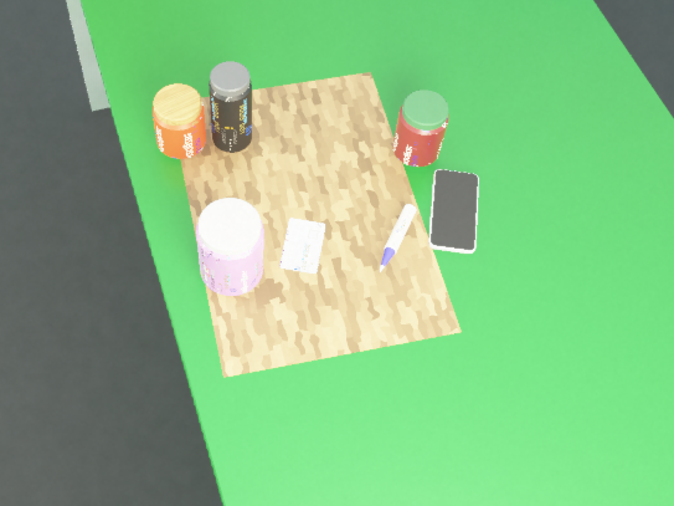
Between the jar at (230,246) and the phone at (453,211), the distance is 0.37 m.
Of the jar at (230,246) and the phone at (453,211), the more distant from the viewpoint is the phone.
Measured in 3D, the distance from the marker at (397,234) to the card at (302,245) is 0.14 m.
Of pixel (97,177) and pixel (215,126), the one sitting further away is pixel (97,177).
